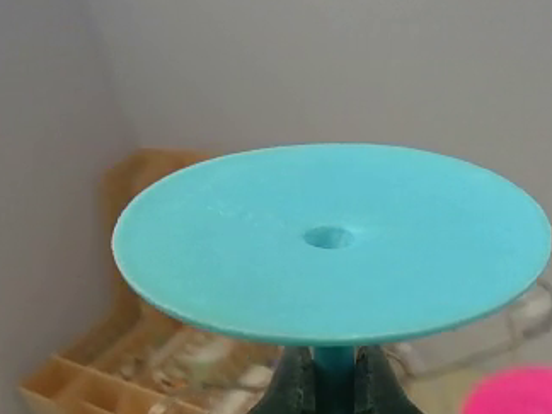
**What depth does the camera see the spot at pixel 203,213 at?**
125 millimeters

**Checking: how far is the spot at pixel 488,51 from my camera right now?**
631 millimeters

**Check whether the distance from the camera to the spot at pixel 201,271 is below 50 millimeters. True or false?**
False

